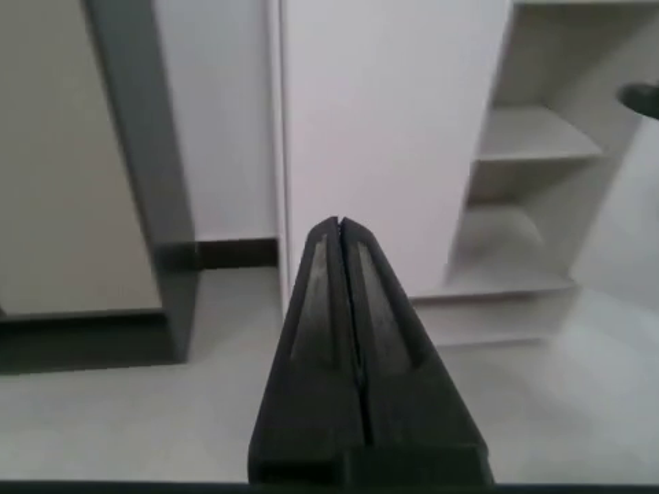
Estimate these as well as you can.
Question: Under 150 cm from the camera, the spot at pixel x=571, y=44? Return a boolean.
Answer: True

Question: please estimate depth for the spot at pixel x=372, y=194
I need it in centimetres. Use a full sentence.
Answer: From the lens, the spot at pixel x=372, y=194 is about 60.0 cm away.

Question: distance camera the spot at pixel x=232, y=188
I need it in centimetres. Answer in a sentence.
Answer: The distance from the camera to the spot at pixel x=232, y=188 comes out to 87.2 cm.

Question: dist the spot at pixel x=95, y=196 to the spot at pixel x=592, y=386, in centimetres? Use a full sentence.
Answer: Going straight from the spot at pixel x=95, y=196 to the spot at pixel x=592, y=386 covers 83.7 cm.

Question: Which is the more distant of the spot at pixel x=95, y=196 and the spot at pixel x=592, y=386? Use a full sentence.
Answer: Measured from the camera, the farther of the spot at pixel x=95, y=196 and the spot at pixel x=592, y=386 is the spot at pixel x=592, y=386.

